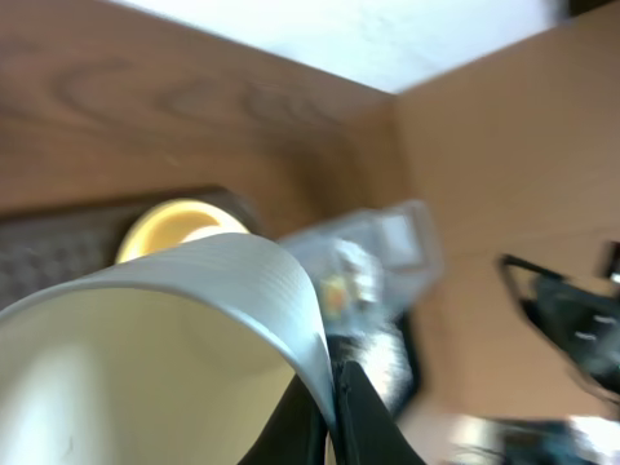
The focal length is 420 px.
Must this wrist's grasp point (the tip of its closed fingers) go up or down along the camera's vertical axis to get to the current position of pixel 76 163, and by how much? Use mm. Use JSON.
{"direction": "up", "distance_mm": 93}

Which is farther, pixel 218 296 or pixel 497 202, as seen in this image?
pixel 497 202

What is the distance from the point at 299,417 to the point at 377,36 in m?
0.72

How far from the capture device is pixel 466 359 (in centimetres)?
97.1

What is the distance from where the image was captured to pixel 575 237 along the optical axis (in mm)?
817

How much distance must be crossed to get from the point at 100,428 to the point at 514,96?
93.6 cm

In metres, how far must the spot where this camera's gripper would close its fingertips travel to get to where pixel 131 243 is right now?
0.32

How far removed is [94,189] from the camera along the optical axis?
373mm

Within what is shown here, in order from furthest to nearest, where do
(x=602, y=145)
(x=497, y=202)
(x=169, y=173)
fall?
(x=497, y=202)
(x=602, y=145)
(x=169, y=173)

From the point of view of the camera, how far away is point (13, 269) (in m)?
0.31

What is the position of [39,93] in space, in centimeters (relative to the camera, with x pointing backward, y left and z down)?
(-35.2, 22.4, -11.5)

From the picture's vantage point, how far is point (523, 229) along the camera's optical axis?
870 millimetres

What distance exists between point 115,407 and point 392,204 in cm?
78.3

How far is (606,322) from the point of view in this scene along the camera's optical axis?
1.126ft

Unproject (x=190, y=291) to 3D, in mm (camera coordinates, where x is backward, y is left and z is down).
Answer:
(-85, 24, 12)

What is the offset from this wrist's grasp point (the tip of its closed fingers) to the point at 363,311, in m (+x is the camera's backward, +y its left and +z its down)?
(-0.513, -0.076, 0.081)

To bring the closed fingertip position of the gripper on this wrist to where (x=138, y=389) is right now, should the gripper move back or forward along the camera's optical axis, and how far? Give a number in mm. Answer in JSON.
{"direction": "forward", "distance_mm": 40}

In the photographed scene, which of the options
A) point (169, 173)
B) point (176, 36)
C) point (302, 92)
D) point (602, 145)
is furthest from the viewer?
point (602, 145)

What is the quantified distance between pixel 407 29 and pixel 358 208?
0.31 meters

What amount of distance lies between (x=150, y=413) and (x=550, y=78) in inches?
36.57

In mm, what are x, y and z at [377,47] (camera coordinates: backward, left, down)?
(-721, -118, -321)

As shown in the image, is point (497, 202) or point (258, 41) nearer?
point (258, 41)

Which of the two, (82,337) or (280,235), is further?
(280,235)

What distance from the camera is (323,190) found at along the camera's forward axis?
0.67m

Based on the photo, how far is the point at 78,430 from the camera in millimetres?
120

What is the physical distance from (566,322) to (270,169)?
0.39 m

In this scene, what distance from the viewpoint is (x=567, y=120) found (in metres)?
0.80
